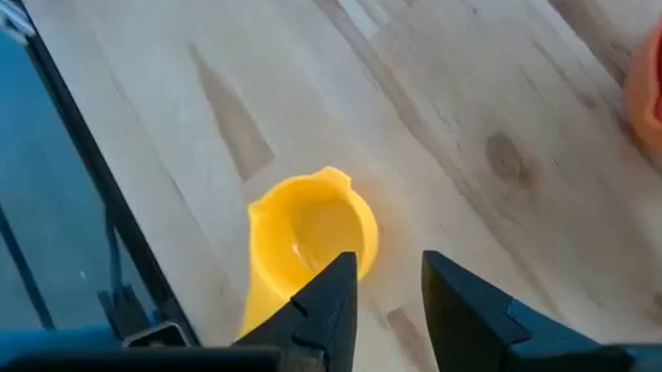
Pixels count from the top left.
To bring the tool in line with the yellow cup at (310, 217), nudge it left.
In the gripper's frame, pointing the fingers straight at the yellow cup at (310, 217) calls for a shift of 4.0 cm to the left and 3.9 cm down.
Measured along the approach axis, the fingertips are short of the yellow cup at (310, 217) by 12.9 cm.
